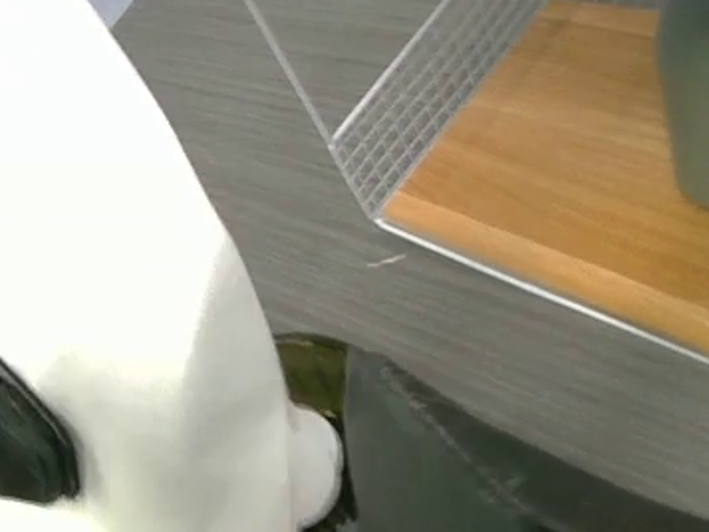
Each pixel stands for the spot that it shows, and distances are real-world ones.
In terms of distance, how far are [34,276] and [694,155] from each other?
0.362 metres

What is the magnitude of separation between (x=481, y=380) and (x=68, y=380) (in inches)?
13.70

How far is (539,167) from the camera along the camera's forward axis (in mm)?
525

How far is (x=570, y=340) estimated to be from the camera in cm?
47.3

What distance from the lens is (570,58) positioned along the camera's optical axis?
1.846 feet

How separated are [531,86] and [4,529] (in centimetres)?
46.0

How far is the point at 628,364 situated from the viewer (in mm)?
455

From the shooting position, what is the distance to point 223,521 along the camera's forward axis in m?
0.154

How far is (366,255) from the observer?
1.808 ft

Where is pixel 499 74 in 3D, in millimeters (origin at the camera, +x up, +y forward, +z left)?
(122, 578, -89)

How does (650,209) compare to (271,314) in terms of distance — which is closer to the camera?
(650,209)

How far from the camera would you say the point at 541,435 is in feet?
1.476

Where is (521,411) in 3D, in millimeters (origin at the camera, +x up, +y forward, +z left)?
(-74, 461, -81)

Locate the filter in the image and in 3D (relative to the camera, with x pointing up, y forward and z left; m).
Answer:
[122, 364], at (-0.017, 0.145, 0.040)

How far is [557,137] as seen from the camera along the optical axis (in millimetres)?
533

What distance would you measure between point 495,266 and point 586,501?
424 millimetres

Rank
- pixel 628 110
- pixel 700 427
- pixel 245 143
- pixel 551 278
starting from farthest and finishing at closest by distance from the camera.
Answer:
pixel 245 143, pixel 628 110, pixel 551 278, pixel 700 427

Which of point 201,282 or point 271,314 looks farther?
point 271,314
